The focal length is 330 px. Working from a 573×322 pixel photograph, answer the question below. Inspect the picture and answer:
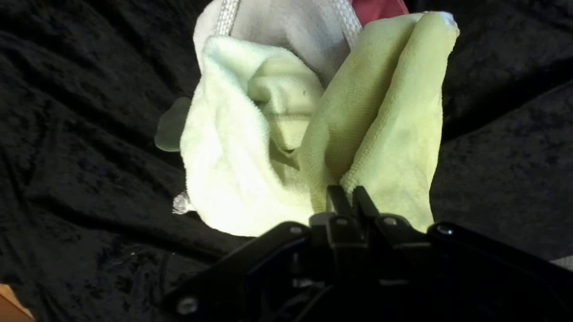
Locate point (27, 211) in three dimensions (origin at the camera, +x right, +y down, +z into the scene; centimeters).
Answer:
(-35.6, 6.6, 44.9)

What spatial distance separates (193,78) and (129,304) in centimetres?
38.5

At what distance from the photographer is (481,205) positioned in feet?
1.344

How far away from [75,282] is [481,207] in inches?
23.23

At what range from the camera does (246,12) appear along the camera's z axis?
0.307 meters

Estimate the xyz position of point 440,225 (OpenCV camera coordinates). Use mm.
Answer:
(58, 24, 124)

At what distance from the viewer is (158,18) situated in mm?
336

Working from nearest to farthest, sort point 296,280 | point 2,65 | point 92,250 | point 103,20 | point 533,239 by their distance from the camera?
point 296,280, point 103,20, point 2,65, point 533,239, point 92,250

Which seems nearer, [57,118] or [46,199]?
[57,118]

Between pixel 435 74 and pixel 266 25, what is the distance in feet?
0.545

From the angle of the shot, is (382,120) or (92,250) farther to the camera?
(92,250)

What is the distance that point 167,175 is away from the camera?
416 millimetres

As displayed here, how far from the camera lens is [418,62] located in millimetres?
177

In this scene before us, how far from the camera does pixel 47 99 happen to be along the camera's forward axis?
14.95 inches

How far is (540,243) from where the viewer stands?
1.404ft

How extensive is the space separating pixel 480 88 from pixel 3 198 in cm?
60.5

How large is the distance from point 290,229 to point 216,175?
0.113 metres

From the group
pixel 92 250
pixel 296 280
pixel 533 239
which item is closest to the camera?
pixel 296 280

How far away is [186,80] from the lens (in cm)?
36.2

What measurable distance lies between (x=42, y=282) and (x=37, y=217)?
12.4 centimetres

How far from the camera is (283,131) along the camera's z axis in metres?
0.211

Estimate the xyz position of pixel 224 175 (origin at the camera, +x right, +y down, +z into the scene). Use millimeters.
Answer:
(-42, 8, 218)

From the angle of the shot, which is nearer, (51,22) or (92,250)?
(51,22)
